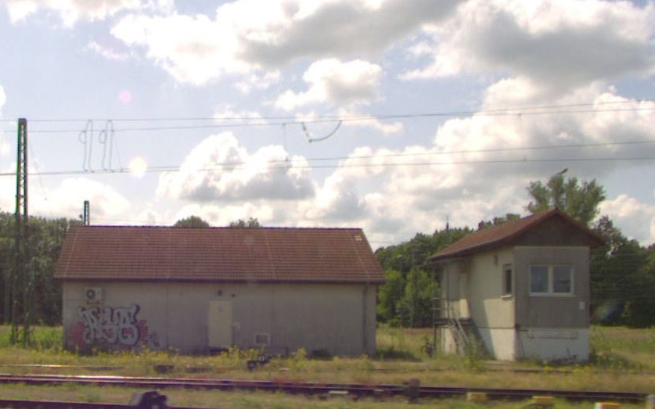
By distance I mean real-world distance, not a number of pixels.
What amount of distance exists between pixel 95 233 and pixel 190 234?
505 cm

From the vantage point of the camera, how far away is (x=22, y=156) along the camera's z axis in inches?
1635

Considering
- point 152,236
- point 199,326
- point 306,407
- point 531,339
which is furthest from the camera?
point 152,236

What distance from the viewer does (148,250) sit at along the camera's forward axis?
126 feet

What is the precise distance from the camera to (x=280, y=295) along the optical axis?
3719cm

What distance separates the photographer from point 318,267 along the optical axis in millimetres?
38256

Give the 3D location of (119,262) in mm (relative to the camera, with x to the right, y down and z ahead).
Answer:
(-10162, 2646, 36763)

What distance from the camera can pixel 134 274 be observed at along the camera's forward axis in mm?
35640

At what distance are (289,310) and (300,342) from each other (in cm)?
158

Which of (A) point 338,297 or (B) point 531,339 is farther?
(A) point 338,297

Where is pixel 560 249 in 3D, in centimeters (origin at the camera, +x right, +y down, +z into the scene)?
(948, 193, 3425)

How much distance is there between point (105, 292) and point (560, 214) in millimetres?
20278

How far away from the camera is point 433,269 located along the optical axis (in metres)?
39.7

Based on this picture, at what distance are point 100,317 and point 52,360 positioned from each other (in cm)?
771

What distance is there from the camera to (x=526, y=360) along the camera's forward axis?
32942 mm

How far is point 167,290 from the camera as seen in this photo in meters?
36.2

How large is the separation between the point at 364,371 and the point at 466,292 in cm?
1394

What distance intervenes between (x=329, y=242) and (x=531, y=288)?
36.4 feet

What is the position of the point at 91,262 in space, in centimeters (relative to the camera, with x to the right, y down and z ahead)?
(-1152, 261, 3640)

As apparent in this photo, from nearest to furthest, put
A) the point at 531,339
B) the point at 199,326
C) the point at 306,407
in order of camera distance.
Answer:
the point at 306,407 → the point at 531,339 → the point at 199,326

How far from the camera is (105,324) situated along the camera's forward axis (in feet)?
116

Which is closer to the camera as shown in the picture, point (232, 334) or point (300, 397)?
point (300, 397)

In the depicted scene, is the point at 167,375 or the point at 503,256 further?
the point at 503,256
